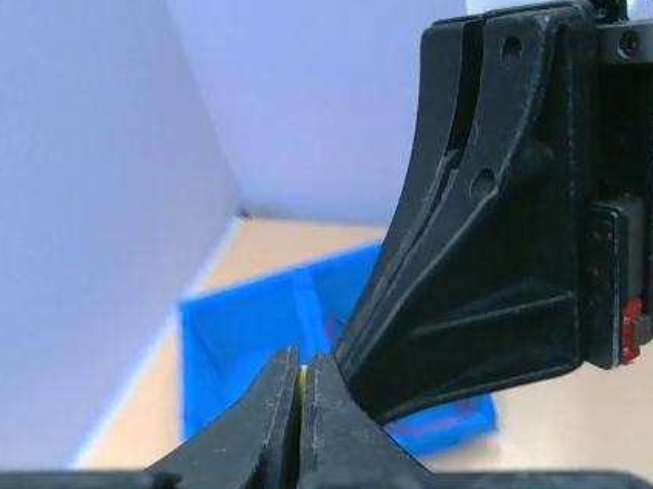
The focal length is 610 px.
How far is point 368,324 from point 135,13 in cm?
71.4

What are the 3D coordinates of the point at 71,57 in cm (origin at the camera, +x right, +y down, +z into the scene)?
(-27.8, -20.3, 67.6)

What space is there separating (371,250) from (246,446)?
0.641 m

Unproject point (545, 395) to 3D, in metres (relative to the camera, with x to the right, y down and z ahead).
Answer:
(0.240, 0.166, 0.648)

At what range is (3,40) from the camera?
1.969 ft

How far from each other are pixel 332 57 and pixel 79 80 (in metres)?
0.304

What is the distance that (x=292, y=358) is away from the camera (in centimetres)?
13.7

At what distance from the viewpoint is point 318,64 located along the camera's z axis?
79.7cm

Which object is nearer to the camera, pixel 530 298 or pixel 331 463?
pixel 331 463

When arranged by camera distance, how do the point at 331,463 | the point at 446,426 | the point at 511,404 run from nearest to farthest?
the point at 331,463
the point at 446,426
the point at 511,404

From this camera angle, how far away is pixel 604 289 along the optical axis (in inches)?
6.50

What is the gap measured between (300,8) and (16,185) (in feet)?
1.272

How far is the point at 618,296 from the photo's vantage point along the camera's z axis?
163mm

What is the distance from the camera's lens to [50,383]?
680 mm

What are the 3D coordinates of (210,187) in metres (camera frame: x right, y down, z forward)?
(-0.177, -0.086, 0.937)

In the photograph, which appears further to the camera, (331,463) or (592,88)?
(592,88)

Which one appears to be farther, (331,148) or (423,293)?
(331,148)

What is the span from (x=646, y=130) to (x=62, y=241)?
25.60 inches

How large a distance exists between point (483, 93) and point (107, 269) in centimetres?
67.1

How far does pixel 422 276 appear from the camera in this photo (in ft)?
0.521

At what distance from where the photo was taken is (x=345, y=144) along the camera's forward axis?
2.844ft

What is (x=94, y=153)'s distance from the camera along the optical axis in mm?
718

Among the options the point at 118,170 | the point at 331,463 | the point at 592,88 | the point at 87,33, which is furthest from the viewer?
the point at 118,170
